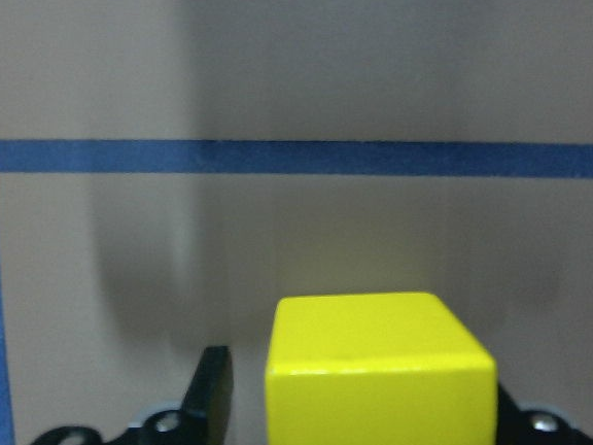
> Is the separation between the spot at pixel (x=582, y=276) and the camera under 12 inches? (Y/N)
Y
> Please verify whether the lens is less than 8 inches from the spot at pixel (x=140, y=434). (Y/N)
Y
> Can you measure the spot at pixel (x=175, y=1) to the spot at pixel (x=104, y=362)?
4.5 inches
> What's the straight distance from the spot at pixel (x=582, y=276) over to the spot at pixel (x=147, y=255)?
5.3 inches
